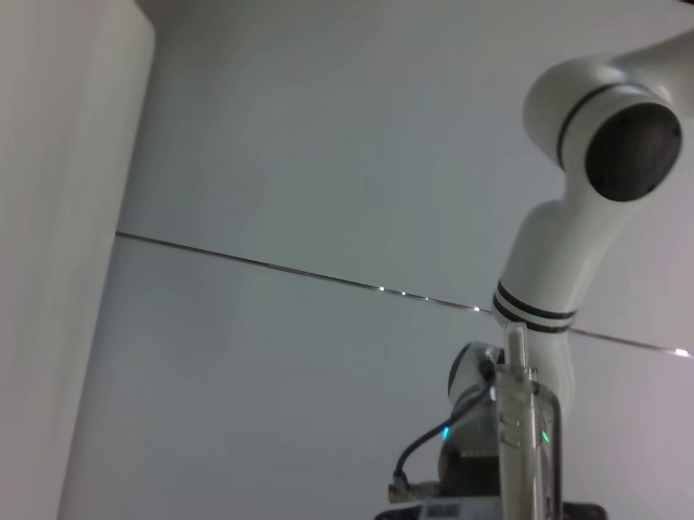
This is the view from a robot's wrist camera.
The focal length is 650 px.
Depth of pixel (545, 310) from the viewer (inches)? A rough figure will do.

approx. 19 inches

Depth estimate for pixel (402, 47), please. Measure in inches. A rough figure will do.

approx. 29 inches

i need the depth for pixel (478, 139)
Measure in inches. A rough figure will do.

approx. 29 inches

